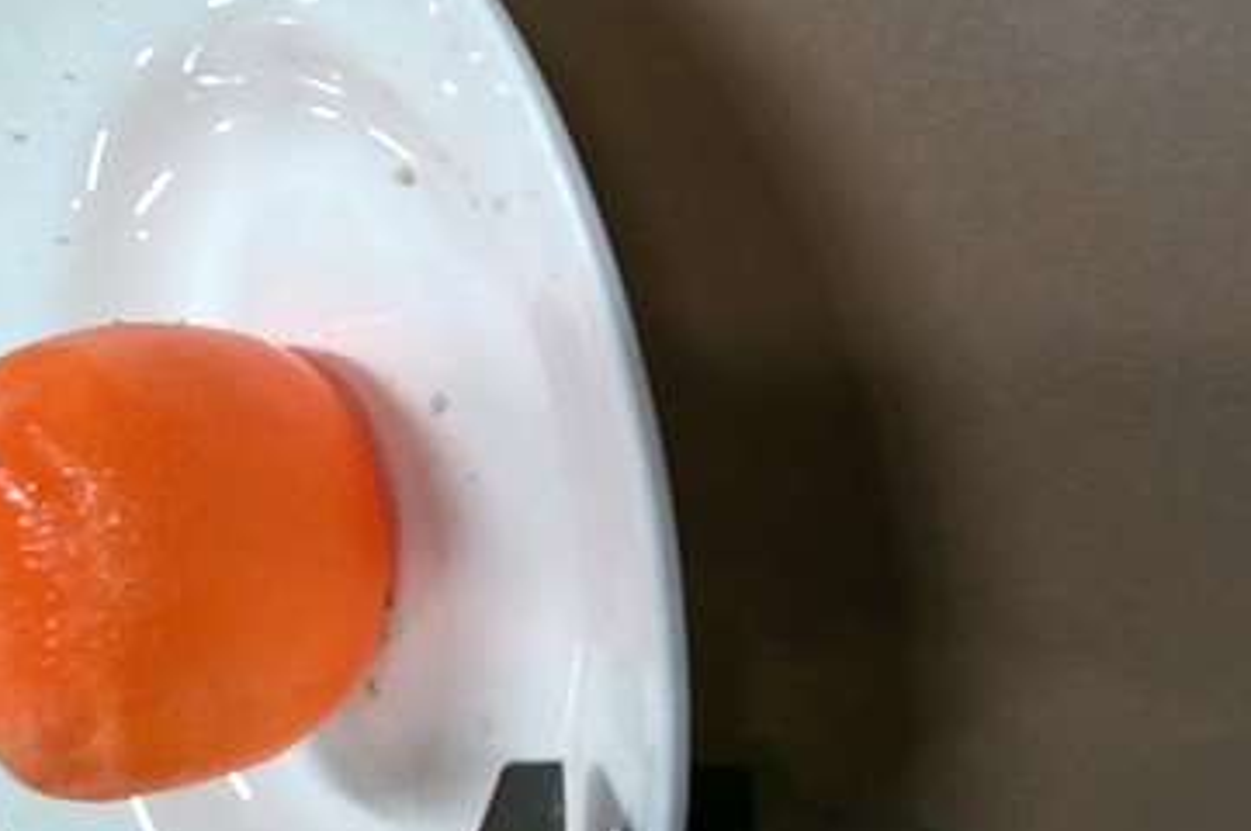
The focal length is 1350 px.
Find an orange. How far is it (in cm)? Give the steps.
Location: (147, 528)
Endpoints: (105, 325), (196, 780)
Apparent size = √((196 − 105)² + (780 − 325)²) = 464 px
Actual size ≈ 6.6 cm
Depth = focal length × actual size ÷ apparent size = 1350 × 6.6 ÷ 464 = 19.2 cm
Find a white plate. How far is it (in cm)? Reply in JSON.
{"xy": [233, 95], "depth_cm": 22.2}
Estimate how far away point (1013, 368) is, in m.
0.145
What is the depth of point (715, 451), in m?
0.176
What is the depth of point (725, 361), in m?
0.173
